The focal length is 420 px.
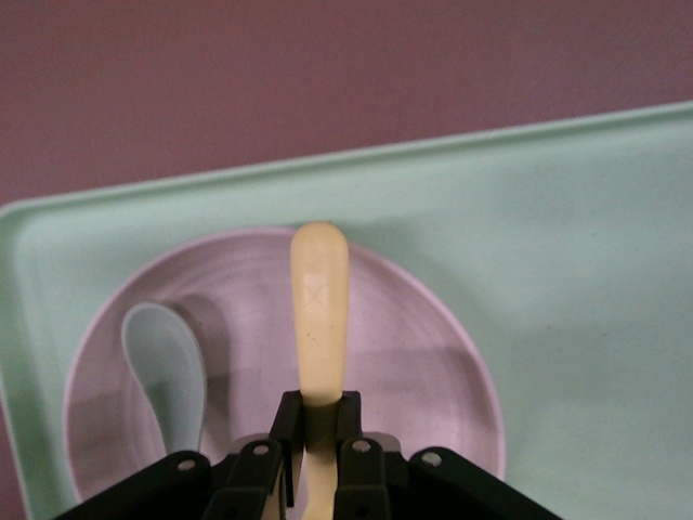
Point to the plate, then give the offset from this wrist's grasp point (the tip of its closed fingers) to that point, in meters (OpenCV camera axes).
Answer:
(417, 347), offset (0.043, -0.020, 0.032)

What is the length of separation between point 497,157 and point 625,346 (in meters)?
0.10

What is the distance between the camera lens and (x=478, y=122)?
0.19m

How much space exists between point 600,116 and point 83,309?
261mm

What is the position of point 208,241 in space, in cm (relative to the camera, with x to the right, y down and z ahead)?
(-6.0, -0.9, 18.0)

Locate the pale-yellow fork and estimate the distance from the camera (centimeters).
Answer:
[321, 309], 13.6 centimeters

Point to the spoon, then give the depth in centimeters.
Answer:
[169, 374], 19.2 centimeters

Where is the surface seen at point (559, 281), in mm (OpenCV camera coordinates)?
(95, 9, 189)

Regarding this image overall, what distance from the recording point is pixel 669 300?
185 mm

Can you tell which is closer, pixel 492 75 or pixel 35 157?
pixel 492 75

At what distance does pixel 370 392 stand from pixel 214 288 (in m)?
0.09

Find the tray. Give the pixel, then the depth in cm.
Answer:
(585, 272), 18.8 cm

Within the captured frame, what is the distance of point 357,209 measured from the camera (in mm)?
195

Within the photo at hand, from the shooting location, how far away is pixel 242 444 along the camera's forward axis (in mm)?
126

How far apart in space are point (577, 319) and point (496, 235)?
5.3 cm

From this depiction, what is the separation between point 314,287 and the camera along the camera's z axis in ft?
0.44

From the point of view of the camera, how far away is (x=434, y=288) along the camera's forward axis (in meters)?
0.20

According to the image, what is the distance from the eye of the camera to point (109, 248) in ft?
0.69

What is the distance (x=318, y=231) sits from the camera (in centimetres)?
13.4

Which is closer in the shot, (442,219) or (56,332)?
(442,219)
